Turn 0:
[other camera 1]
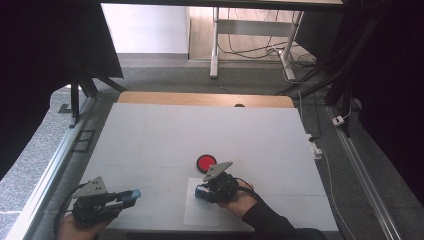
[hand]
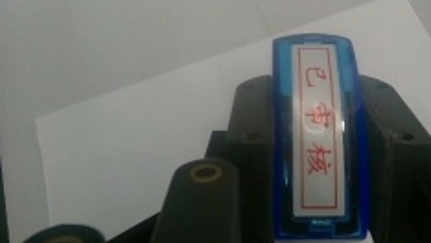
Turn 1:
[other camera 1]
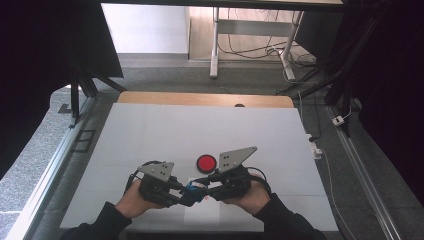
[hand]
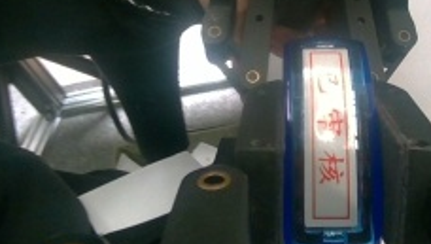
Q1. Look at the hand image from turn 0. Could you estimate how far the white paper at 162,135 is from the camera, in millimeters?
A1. Approx. 147 mm.

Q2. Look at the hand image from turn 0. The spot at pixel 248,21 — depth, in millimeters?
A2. Approx. 156 mm.

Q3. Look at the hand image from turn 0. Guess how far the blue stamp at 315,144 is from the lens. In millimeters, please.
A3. Approx. 72 mm.

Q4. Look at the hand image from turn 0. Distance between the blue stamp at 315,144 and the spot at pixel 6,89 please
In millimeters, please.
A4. Approx. 138 mm.

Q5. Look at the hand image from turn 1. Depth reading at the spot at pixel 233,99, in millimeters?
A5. Approx. 1361 mm.

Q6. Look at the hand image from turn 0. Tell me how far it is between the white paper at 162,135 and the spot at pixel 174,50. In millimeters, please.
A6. Approx. 34 mm.

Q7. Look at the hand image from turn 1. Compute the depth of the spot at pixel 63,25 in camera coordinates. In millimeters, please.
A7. Approx. 318 mm.

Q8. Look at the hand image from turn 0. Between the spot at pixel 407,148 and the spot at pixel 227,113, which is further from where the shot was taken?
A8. The spot at pixel 227,113.

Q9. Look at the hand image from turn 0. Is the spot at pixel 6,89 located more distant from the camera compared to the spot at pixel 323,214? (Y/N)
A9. Y.

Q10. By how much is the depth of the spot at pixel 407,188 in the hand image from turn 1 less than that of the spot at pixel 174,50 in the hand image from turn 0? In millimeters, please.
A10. 86 mm.

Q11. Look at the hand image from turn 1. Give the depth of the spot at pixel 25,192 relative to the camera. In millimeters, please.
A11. Approx. 332 mm.

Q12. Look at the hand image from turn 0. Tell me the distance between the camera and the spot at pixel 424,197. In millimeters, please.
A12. Approx. 68 mm.

